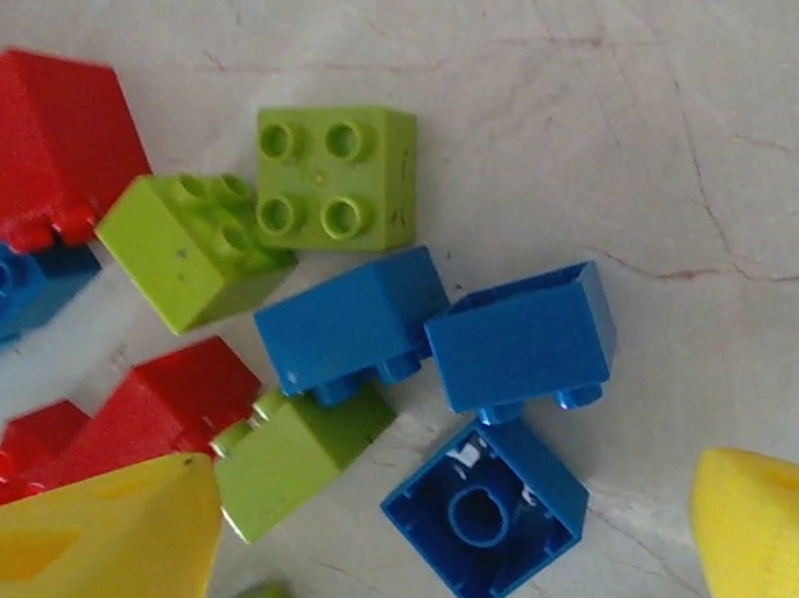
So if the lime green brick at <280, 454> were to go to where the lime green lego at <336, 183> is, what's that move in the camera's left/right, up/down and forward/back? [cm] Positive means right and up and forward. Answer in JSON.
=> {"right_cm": 1, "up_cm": 6, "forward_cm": 0}
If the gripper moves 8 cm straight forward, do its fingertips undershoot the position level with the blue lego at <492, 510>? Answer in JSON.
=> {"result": false}
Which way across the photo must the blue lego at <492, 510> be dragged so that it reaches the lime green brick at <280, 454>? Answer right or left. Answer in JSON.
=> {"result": "left"}
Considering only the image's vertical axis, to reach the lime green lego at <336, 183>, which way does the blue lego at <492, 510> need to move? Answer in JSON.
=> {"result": "up"}
